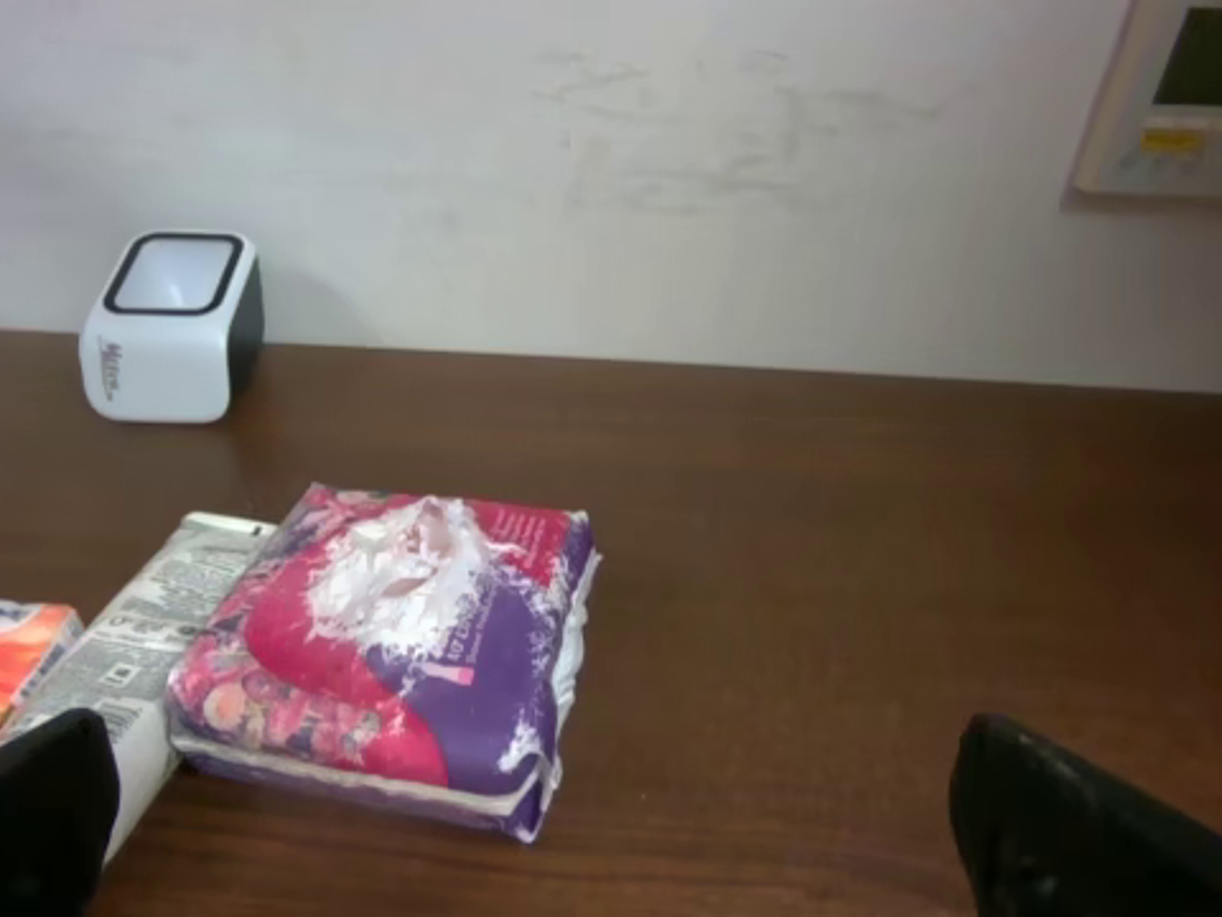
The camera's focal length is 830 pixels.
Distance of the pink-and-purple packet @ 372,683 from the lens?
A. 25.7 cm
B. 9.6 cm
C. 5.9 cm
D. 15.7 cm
A
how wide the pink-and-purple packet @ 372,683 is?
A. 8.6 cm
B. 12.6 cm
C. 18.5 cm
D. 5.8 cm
B
